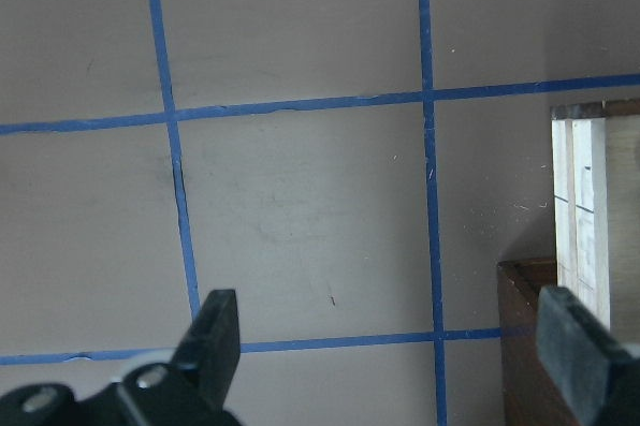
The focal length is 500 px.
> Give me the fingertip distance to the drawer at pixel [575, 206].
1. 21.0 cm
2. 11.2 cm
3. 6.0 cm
1.
